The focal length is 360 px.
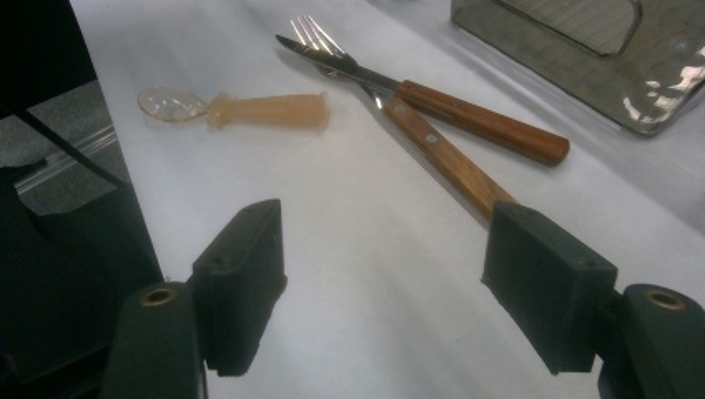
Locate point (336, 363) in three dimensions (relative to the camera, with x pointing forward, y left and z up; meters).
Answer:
(0.155, 0.007, -0.070)

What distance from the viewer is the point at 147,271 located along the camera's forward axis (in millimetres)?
233

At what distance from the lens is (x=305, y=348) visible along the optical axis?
160mm

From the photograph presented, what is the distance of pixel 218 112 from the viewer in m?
0.23

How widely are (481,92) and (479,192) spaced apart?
0.08 m

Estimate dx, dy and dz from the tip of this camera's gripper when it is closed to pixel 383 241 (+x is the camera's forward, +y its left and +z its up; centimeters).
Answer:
(6.7, -0.7, -1.4)

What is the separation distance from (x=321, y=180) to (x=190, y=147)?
94 millimetres

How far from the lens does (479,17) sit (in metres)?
0.23

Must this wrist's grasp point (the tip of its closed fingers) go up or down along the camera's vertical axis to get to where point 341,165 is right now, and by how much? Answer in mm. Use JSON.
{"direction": "up", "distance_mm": 26}

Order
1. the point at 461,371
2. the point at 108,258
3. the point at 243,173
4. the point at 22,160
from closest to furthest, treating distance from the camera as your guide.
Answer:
the point at 461,371, the point at 243,173, the point at 108,258, the point at 22,160

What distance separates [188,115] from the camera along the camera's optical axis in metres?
0.25

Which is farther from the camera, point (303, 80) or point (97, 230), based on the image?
point (97, 230)

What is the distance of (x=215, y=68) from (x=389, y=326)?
22.3 cm

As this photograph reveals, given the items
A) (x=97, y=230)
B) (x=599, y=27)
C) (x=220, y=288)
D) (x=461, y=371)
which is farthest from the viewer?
(x=97, y=230)

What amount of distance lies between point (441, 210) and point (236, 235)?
12.6 cm

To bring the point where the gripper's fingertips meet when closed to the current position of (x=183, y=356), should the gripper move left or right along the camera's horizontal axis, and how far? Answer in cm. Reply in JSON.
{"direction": "left", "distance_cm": 3.3}

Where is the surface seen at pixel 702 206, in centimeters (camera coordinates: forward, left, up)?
(16.4, -16.0, -0.3)

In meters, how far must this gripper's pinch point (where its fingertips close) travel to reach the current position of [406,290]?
0.07

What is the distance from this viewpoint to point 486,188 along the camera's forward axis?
0.17 meters

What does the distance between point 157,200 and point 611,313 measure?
0.726 ft

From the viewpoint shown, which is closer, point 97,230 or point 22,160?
point 97,230

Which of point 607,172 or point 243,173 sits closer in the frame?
point 607,172

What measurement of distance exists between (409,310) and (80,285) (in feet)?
0.64

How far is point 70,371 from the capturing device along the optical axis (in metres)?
0.18

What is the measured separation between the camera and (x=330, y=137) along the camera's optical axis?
0.22m

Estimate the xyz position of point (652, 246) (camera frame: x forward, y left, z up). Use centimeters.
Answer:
(15.9, -13.3, -2.1)

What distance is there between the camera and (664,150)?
0.594 feet
